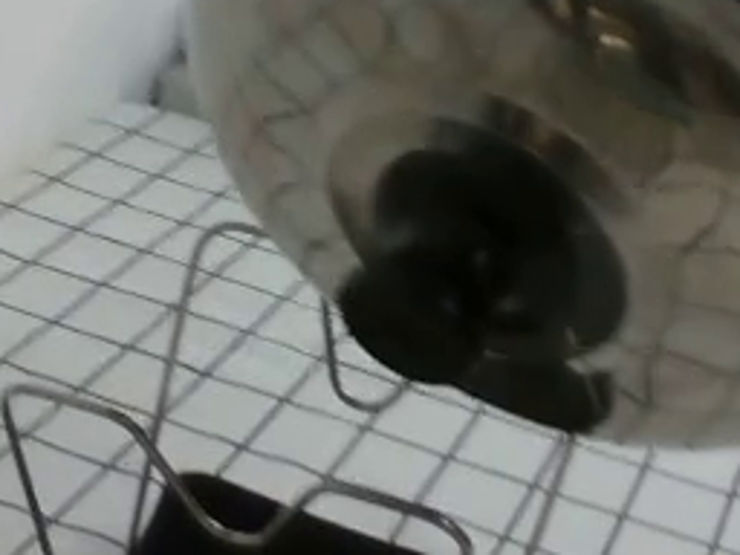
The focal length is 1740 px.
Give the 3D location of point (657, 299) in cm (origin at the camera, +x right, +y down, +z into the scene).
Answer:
(5.5, 0.4, 34.1)

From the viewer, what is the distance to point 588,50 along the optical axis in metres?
0.321

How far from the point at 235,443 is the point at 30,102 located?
0.788 feet

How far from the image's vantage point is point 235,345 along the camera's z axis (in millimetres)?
816

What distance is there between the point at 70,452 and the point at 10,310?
121 millimetres

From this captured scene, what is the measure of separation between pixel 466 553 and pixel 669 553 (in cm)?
11.7

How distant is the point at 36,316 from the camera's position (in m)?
0.809

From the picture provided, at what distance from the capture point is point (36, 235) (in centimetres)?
88.3

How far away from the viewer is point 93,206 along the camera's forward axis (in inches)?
36.55

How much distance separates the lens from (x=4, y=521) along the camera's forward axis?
0.659 meters

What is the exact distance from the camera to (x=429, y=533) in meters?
0.702

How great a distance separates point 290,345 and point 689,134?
1.697 ft

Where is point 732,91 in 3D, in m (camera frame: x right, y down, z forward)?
(0.063, -0.033, 0.313)

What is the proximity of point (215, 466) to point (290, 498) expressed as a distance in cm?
3.9

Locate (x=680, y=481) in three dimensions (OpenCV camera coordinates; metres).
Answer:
(0.136, 0.090, 0.773)

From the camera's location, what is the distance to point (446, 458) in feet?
2.497

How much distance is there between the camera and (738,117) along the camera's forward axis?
1.031 feet
